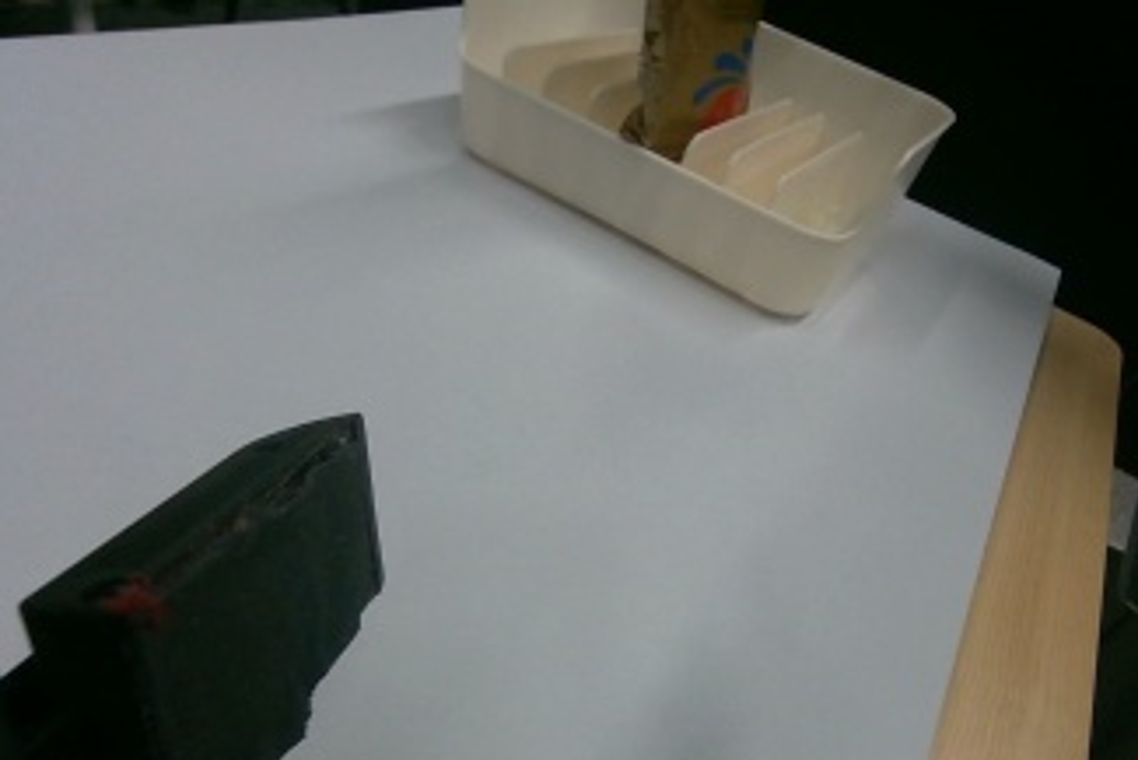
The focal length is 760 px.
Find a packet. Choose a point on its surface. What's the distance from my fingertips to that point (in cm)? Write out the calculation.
Where the fingertips would meet: at (744, 471), depth ~ 11.4 cm
Packet: at (691, 96), depth ~ 35.2 cm
Forward = object depth - fingertip depth = 35.2 - 11.4 = 23.8 cm
Right of the fingertips ~ -0.4 cm
Down from the fingertips ~ -15.8 cm
Distance = sqrt(forward**2 + right**2 + down**2) = sqrt(23.8**2 + (-0.4)**2 + (-15.8)**2) = 28.6 cm
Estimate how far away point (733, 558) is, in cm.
24.5
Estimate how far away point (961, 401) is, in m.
0.361
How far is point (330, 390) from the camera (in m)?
0.250
